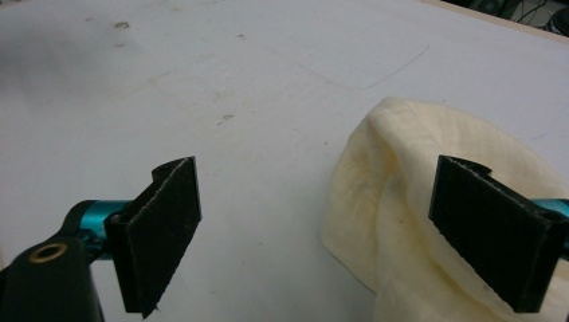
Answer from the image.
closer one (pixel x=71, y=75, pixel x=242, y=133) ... pixel x=242, y=133
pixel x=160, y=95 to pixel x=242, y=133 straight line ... 93 millimetres
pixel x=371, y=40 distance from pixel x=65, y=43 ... 347 millimetres
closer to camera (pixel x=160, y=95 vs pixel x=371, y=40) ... pixel x=160, y=95
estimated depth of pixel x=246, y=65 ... 293 millimetres
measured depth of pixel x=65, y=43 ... 331 millimetres
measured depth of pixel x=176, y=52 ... 312 millimetres
